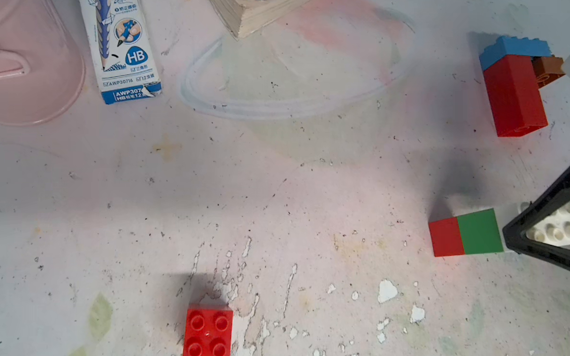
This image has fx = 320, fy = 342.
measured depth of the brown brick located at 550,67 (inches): 14.6
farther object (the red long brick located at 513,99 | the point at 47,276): red long brick located at 513,99
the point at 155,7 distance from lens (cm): 30.2
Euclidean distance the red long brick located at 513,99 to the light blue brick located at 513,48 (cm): 5.7
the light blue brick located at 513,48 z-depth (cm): 36.4
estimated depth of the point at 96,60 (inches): 10.4
